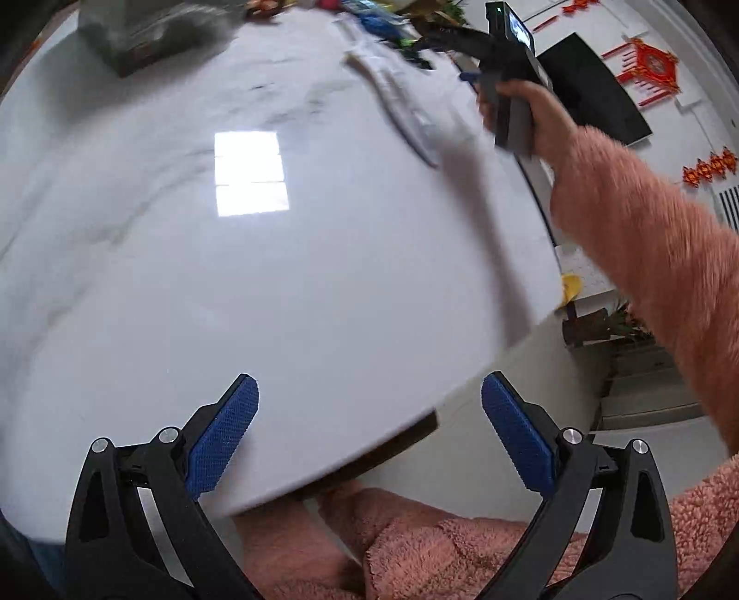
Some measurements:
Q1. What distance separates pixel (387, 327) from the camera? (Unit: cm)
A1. approx. 18.6cm

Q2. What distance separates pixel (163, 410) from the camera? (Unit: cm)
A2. approx. 10.2cm

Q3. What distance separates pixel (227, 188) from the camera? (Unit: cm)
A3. approx. 14.4cm

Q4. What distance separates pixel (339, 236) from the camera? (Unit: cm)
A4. approx. 18.1cm

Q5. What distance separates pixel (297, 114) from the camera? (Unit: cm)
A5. approx. 18.4cm

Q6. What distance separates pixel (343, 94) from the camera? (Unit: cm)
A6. approx. 21.9cm

